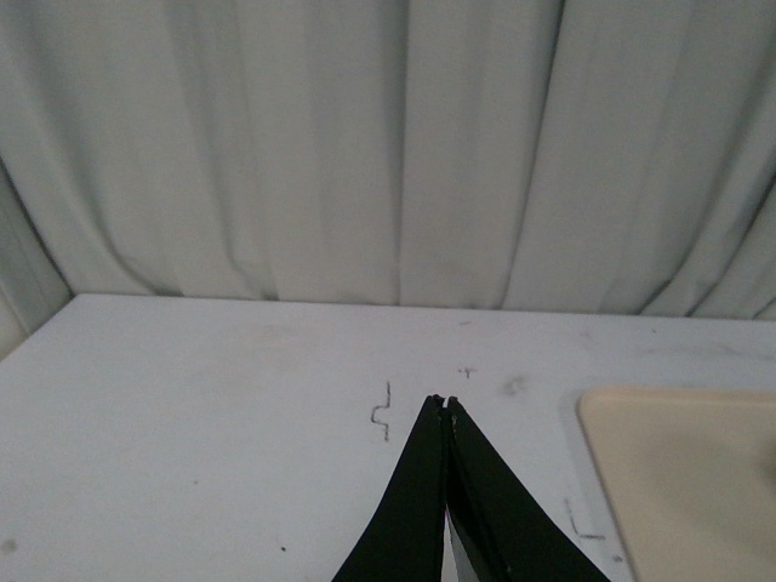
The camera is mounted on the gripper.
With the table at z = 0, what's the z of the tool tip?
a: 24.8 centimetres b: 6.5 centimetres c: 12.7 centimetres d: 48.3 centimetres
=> a
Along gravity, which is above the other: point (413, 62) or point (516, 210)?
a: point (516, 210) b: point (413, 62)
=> b
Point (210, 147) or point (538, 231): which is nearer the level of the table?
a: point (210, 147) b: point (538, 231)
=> b
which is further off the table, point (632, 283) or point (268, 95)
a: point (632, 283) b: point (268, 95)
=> b
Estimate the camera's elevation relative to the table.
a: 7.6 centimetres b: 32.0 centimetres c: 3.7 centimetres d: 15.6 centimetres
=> b
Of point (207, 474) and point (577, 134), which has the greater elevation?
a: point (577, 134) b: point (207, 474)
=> a
